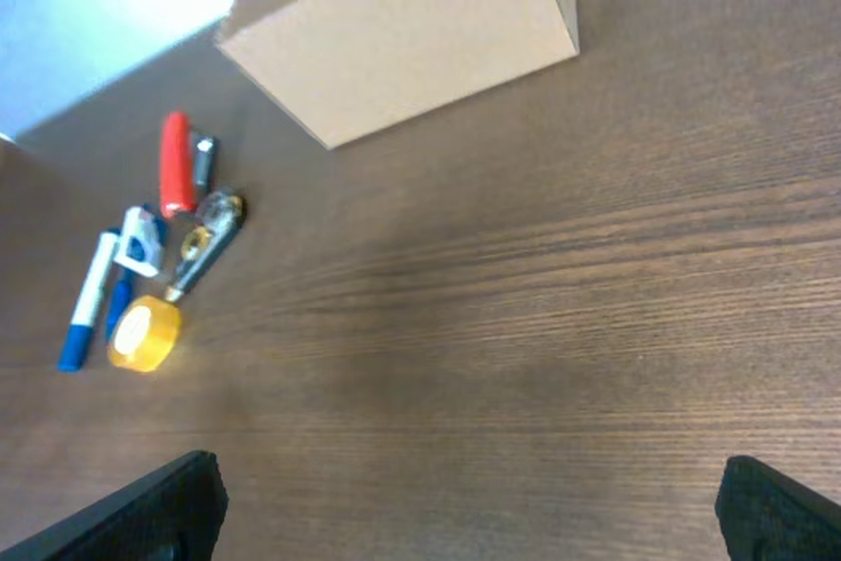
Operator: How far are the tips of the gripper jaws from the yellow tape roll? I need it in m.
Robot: 0.371 metres
